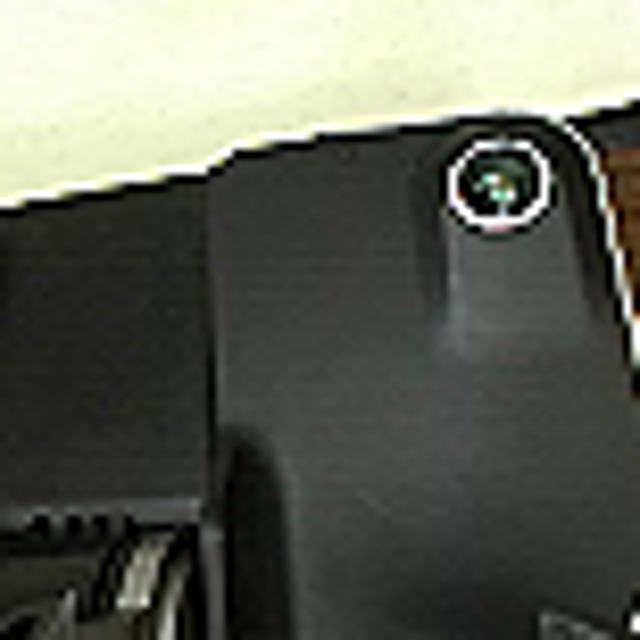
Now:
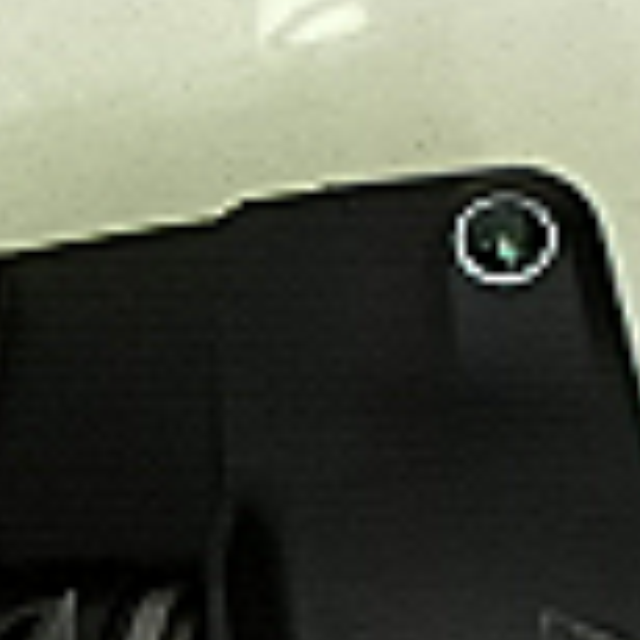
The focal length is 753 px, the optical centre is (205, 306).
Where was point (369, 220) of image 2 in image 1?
[364, 167]
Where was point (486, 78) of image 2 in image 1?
[484, 33]
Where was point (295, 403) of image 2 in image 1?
[288, 350]
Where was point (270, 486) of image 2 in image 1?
[263, 432]
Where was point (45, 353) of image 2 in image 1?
[39, 306]
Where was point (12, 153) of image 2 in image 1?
[5, 113]
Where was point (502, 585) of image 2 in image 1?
[493, 527]
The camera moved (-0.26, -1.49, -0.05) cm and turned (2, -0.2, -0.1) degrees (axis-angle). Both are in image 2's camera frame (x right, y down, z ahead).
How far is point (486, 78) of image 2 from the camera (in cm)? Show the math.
Match in image 1: (484, 33)
Lens distortion: small
With the camera's turn undone = (484, 33) rotated by (-2, 0.2, 0.1) degrees = (484, 63)
Parallax in y = 63 - 78 = -15 px
Pixels from centre = 63 - 306 = -243 px
Depth = (focal length · move down - pixels from centre · move ahead) / parallax = (753 · (-1.49) - (-243) · (-0.05)) / (-15) = (-1121.97 - 12.15) / (-15) = -1134.12 / (-15) = 75.6 cm
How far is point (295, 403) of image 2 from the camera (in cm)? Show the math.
Match in image 1: (288, 350)
Lens distortion: small
With the camera's turn undone = (288, 350) rotated by (-2, 0.2, 0.1) degrees = (291, 377)
Parallax in y = 377 - 403 = -26 px
Pixels from centre = 377 - 306 = 71 px
Depth = (focal length · move down - pixels from centre · move ahead) / parallax = (753 · (-1.49) - 71 · (-0.05)) / (-26) = (-1121.97 - (-3.55)) / (-26) = -1118.42 / (-26) = 43.0 cm
